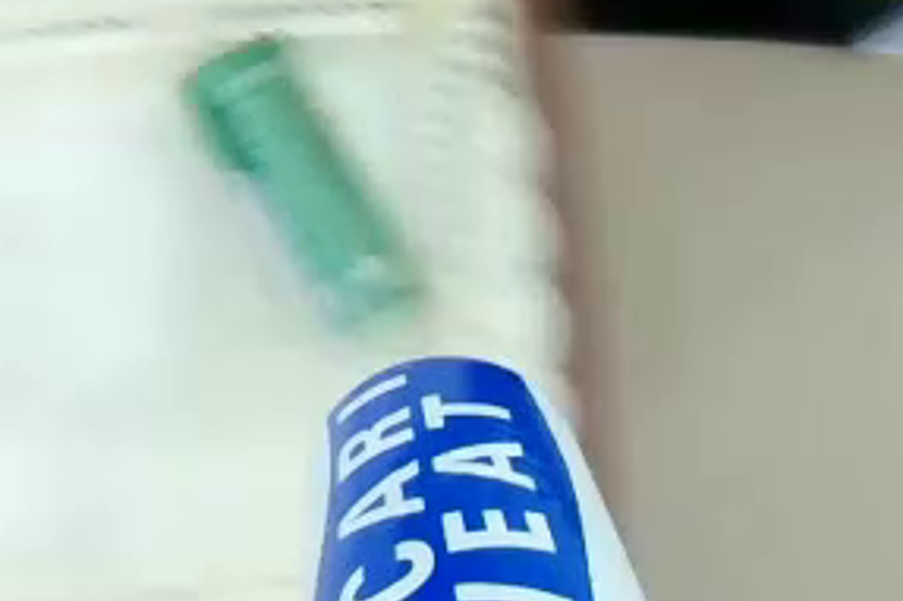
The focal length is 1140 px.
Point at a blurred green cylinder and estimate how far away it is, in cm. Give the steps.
Location: (297, 180)
Edges: (223, 53), (384, 320)
Apparent span = √((384 - 223)² + (320 - 53)²) = 312 px
Physical span ≈ 13.0 cm
Depth = focal length · physical span / apparent span = 1140 · 13.0 / 312 = 47.5 cm
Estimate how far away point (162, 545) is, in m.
0.510
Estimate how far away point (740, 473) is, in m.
0.557
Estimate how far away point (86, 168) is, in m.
0.491
